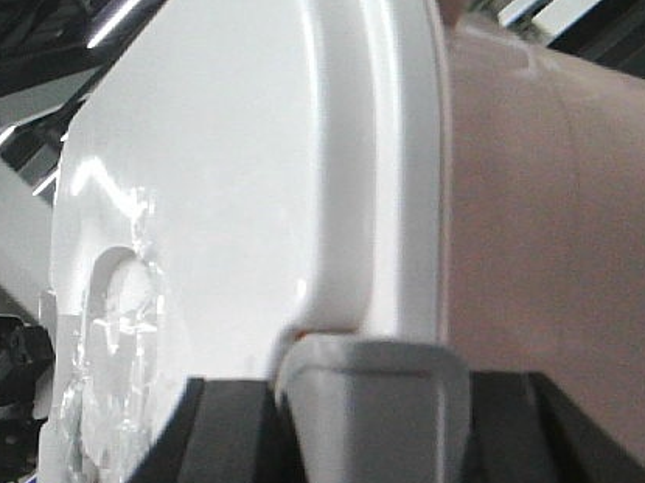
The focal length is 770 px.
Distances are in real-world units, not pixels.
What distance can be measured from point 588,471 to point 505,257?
4.7 cm

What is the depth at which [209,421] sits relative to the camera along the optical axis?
97 mm

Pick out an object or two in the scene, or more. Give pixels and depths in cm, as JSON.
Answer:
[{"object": "grey latch", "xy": [372, 409], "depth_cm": 9.7}]

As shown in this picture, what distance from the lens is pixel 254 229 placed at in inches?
5.31

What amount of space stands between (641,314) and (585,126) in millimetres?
41

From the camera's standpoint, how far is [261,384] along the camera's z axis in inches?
4.07

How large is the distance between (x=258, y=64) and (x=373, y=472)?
7.7 cm

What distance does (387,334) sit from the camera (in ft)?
0.331

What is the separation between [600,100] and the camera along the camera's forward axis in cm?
17.6

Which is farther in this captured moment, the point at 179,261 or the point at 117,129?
the point at 117,129

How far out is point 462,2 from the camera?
157 mm

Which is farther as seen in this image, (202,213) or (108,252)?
(108,252)

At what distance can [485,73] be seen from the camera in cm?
15.2

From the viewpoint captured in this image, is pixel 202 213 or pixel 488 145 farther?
pixel 202 213

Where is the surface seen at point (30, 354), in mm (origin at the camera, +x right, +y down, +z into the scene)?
(-158, 61, 429)

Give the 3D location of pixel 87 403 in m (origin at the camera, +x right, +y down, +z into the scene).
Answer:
(-0.066, 0.045, 0.222)

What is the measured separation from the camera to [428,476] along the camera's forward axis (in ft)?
0.314
